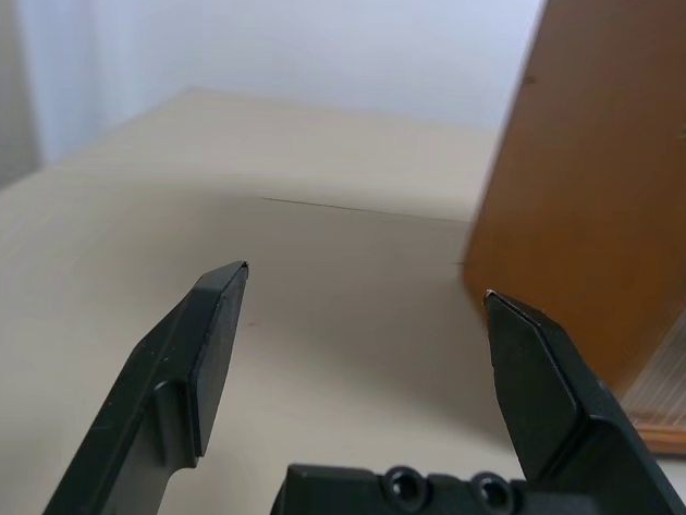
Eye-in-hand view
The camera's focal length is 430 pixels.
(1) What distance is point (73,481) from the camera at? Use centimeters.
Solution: 5.5
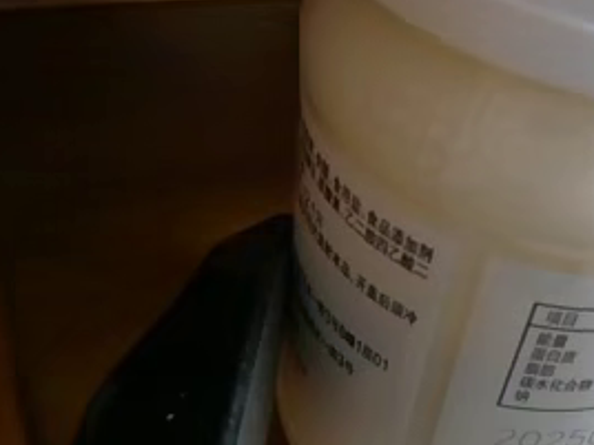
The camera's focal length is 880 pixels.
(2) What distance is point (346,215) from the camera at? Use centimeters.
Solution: 8.2
